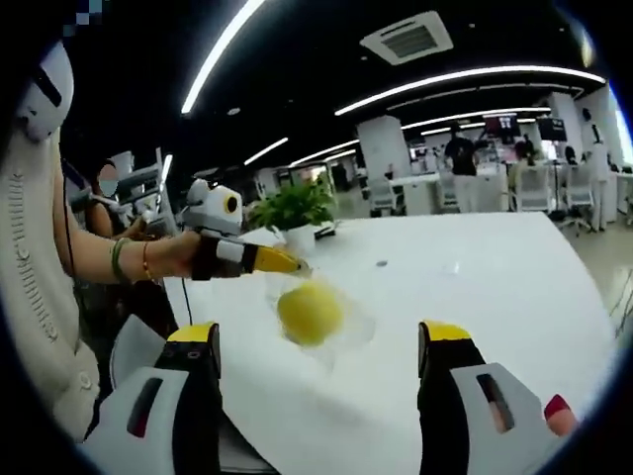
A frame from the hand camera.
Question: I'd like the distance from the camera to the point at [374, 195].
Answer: 361 cm

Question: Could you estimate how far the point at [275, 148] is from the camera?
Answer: 524 cm

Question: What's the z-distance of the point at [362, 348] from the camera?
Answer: 34 cm

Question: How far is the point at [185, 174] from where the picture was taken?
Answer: 475 cm

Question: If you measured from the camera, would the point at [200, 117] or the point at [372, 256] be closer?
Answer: the point at [372, 256]

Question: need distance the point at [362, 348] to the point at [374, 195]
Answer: 351 cm

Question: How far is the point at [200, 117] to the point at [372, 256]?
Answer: 397 cm

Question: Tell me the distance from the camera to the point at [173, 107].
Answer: 226 cm

